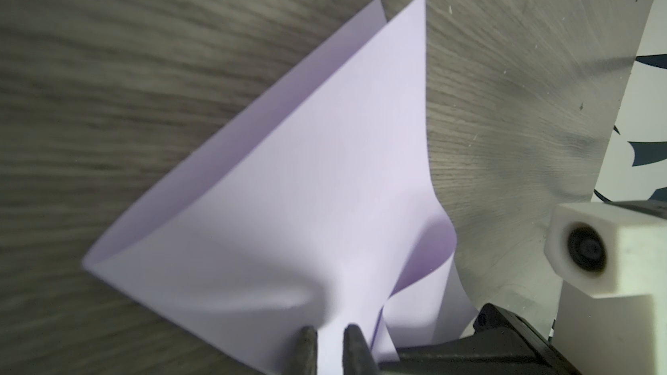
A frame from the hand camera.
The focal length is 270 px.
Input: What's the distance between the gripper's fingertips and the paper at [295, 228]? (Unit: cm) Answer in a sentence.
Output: The paper at [295, 228] is located 4.4 centimeters from the end effector's fingertips.
